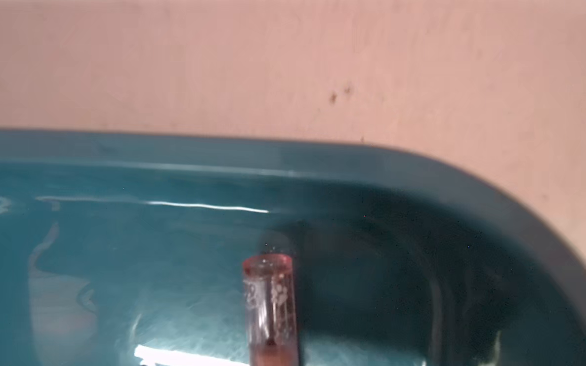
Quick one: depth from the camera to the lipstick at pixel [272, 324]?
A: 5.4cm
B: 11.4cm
B: 11.4cm
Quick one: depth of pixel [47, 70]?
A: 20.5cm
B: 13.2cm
B: 13.2cm
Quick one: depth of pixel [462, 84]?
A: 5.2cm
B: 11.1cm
B: 11.1cm
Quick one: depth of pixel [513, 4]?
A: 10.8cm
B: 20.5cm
A: 10.8cm
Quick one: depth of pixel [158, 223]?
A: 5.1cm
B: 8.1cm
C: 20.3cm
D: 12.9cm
D: 12.9cm
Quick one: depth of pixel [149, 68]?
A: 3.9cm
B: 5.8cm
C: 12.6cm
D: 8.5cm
C: 12.6cm
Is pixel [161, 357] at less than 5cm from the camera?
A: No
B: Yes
A: No
